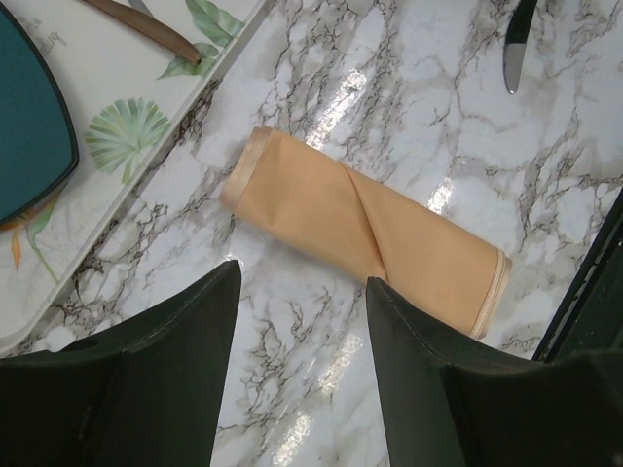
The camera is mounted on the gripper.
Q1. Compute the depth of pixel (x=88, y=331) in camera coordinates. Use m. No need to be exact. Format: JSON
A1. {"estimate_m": 0.31}

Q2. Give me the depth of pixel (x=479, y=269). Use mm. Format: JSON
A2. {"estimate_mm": 316}

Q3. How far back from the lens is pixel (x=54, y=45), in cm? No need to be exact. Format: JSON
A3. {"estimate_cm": 31}

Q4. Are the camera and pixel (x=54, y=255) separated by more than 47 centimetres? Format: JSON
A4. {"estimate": false}

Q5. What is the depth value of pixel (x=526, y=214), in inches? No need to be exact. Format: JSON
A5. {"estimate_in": 14}

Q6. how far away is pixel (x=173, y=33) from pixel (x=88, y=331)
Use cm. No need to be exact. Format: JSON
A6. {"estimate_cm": 25}

